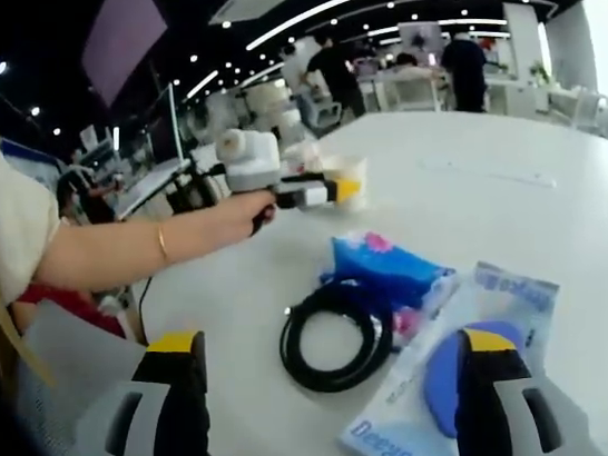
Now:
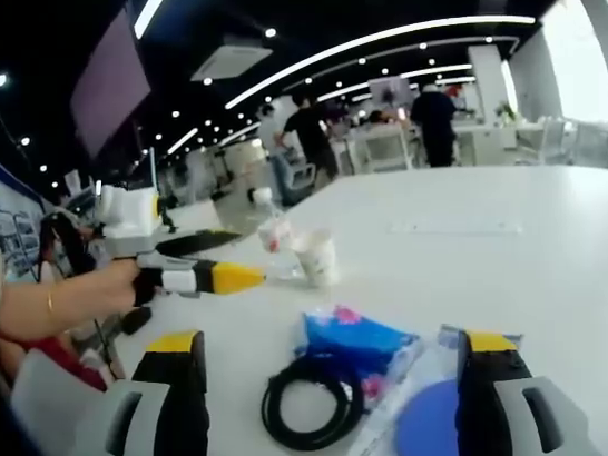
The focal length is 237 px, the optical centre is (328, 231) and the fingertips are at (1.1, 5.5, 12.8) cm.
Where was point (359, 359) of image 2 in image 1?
[391, 288]
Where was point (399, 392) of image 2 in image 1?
[432, 329]
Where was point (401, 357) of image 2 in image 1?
[437, 289]
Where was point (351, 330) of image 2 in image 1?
[382, 258]
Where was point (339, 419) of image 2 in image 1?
[364, 357]
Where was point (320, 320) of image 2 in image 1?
[349, 246]
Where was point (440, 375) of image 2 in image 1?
[475, 316]
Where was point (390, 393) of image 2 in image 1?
[423, 329]
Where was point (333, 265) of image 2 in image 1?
[364, 191]
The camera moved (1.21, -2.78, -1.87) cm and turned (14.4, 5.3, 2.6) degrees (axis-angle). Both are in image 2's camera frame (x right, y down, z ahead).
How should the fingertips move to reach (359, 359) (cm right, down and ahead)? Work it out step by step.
Same point in image 1: (391, 288)
Lens distortion: large, but it has little effect on this depth
Without the rotation = (391, 288) rotated by (-14.4, -5.3, -2.6) degrees = (377, 352)
Shift in x = 377 − 359 = 18 px
Pixels from centre = 377 − 328 = 49 px
Depth = (focal length × move right − pixels from centre × move ahead) ÷ shift = (237 × 1.21 − 49 × (-1.87)) ÷ 18 = (286.77 − (-91.63)) ÷ 18 = 378.4 ÷ 18 = 21.0 cm
Right of the camera ≈ 3.1 cm
Down from the camera ≈ 12.8 cm
From the fingertips = (right, down, depth) − fingertips = (3.1, 12.8, 21.0) − (1.1, 5.5, 12.8) = (2.0, 7.3, 8.2) cm
Would closing now pinch that exact spot? no
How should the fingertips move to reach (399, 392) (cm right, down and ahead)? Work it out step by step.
Same point in image 1: (432, 329)
Lens distortion: large, but it has little effect on this depth
Without the rotation = (432, 329) rotated by (-14.4, -5.3, -2.6) degrees = (426, 397)
Shift in x = 426 − 399 = 27 px
Pixels from centre = 426 − 328 = 98 px
Depth = (focal length × move right − pixels from centre × move ahead) ÷ shift = (237 × 1.21 − 98 × (-1.87)) ÷ 27 = (286.77 − (-183.26)) ÷ 27 = 470.03 ÷ 27 = 17.4 cm
Right of the camera ≈ 6.5 cm
Down from the camera ≈ 14.9 cm
From the fingertips = (right, down, depth) − fingertips = (6.5, 14.9, 17.4) − (1.1, 5.5, 12.8) = (5.4, 9.4, 4.6) cm
Would closing now pinch that exact spot? no
